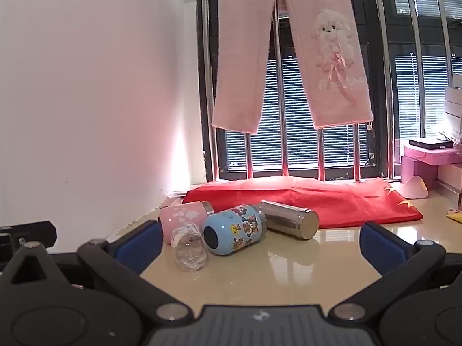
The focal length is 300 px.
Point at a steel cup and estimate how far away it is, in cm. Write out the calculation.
Position in the image: (291, 219)
Endpoints: (284, 234), (290, 205)
Size in pixels = √((290 − 284)² + (234 − 205)²) = 30 px
Physical size ≈ 6.4 cm
Depth = focal length × physical size ÷ size in pixels = 300 × 6.4 ÷ 30 = 64.0 cm
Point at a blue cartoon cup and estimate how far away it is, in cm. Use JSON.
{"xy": [234, 229], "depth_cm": 54.7}
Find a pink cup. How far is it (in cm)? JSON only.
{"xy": [185, 216], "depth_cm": 61.3}
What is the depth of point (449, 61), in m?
0.939
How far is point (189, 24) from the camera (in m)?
1.150
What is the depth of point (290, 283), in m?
0.446
